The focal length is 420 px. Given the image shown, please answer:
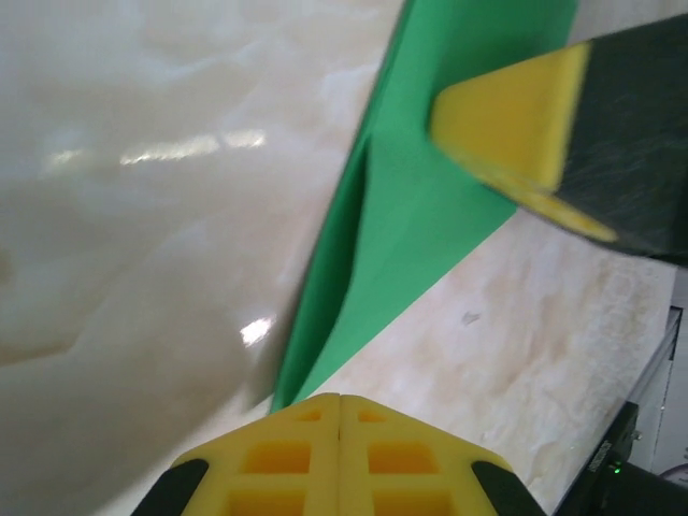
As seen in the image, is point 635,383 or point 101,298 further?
point 635,383

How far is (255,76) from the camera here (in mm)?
87

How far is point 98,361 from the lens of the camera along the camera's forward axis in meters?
0.077

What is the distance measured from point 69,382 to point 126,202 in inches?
1.33

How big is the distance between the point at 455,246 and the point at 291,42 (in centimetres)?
8.8

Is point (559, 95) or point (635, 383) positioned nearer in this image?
point (559, 95)

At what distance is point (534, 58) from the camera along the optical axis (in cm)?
9.9

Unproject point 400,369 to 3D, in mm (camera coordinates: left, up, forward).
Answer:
(-21, -36, 142)

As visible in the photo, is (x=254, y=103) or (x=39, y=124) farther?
(x=254, y=103)

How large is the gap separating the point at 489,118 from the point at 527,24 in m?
0.072

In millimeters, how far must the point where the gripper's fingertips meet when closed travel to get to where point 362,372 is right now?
36

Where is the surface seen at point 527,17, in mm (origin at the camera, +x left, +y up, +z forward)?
(-68, 88, 150)

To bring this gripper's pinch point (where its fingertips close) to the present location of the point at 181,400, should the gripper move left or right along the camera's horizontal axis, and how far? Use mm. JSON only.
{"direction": "left", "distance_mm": 34}

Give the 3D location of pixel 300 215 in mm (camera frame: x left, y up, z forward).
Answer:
(9, 11, 102)

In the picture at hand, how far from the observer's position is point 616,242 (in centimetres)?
11.8

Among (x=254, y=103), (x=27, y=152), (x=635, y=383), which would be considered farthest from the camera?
(x=635, y=383)

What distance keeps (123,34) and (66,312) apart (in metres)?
0.048

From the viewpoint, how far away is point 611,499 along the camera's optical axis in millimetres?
336

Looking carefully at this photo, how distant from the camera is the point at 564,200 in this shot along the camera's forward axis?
103mm

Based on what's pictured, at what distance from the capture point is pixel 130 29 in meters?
0.070

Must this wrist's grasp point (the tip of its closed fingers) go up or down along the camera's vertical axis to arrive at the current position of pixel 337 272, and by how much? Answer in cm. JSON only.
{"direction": "up", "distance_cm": 3.1}

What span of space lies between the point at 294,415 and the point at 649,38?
0.106m

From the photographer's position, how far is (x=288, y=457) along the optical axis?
7.3 centimetres

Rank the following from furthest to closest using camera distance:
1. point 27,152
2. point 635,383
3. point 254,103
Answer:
point 635,383
point 254,103
point 27,152

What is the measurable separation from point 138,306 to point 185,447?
0.035 m

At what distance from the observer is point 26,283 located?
0.068 meters

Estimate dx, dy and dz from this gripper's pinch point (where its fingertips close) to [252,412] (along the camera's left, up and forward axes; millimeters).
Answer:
(22, -3, 10)
